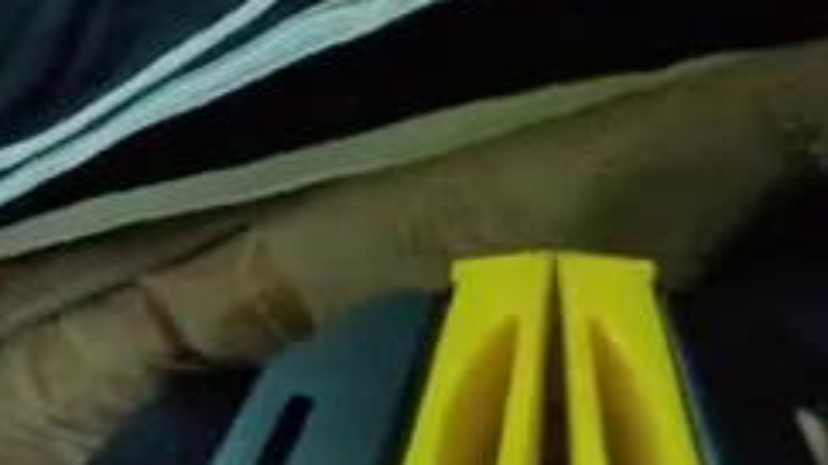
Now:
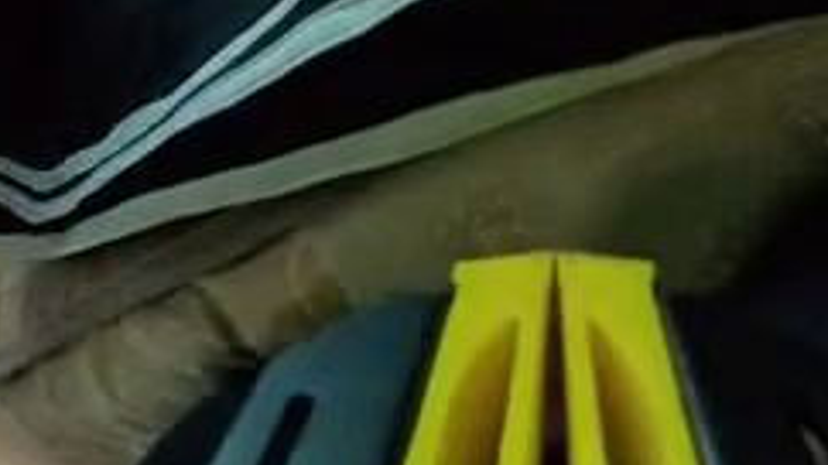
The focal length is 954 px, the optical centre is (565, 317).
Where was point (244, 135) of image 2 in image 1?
[219, 134]
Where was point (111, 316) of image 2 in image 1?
[47, 313]
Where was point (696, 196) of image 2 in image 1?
[672, 199]
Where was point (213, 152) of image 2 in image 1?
[183, 151]
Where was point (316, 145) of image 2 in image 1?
[305, 147]
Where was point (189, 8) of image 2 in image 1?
[142, 2]
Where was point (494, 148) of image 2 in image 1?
[471, 147]
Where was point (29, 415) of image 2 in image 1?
out of view
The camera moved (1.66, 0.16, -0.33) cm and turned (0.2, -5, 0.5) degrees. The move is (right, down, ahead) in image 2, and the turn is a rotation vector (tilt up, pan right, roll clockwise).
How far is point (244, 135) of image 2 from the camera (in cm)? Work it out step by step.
Same point in image 1: (219, 134)
Lens distortion: too large to triangulate
Depth by eye ~ 28.9 cm
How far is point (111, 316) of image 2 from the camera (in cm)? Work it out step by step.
Same point in image 1: (47, 313)
Lens distortion: too large to triangulate
Depth by eye ~ 42.4 cm
